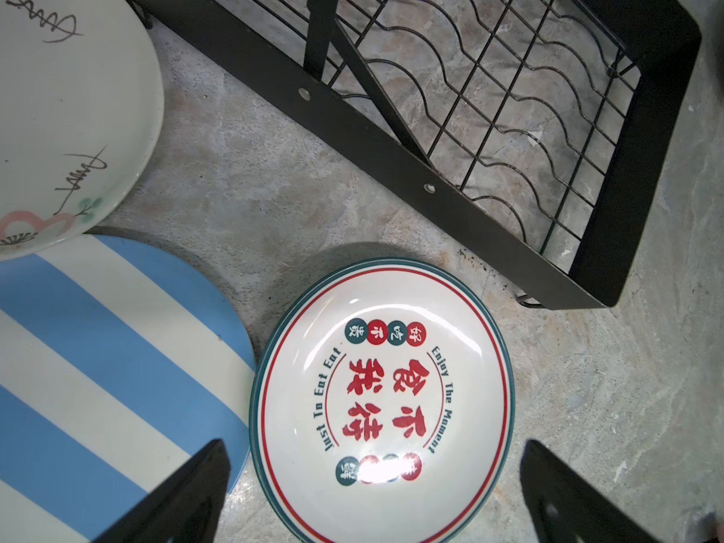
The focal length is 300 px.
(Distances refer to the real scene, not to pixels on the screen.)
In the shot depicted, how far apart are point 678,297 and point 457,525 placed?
333mm

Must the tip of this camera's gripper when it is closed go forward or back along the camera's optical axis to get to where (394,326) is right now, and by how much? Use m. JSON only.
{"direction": "forward", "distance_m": 0.148}

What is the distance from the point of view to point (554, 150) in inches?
11.48

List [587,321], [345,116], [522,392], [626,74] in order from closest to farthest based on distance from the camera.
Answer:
[345,116]
[522,392]
[587,321]
[626,74]

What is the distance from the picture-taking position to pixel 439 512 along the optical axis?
220mm

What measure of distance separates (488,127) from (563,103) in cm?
9.4

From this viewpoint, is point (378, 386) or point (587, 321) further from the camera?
point (587, 321)

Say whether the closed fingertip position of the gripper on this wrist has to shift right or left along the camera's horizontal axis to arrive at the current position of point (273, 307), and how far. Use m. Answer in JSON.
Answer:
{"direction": "left", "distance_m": 0.068}

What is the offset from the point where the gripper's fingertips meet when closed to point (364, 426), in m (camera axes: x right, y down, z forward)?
(-0.001, 0.056, 0.135)

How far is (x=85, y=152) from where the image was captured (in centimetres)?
20.6

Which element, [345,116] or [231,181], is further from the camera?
[231,181]

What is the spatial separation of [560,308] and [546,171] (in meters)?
0.13

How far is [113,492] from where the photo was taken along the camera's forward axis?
192mm

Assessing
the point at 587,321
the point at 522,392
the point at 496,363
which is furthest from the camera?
the point at 587,321

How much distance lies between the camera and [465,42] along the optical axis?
0.27m

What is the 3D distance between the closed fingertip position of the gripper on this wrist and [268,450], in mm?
135

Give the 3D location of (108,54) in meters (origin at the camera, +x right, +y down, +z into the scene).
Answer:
(-0.167, -0.135, 0.212)

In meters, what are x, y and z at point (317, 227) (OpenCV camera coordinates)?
(-0.034, -0.032, 0.242)

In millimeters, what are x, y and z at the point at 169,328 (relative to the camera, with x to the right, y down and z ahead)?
(-128, 36, 208)

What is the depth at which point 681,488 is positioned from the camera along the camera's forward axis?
0.29 metres

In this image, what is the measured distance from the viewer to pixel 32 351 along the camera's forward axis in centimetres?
19.2

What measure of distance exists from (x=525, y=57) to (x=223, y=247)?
309 millimetres

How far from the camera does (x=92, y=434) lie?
0.635 feet

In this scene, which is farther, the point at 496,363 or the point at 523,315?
the point at 523,315

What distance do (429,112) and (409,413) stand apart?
0.24 m

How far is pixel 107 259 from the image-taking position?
203mm
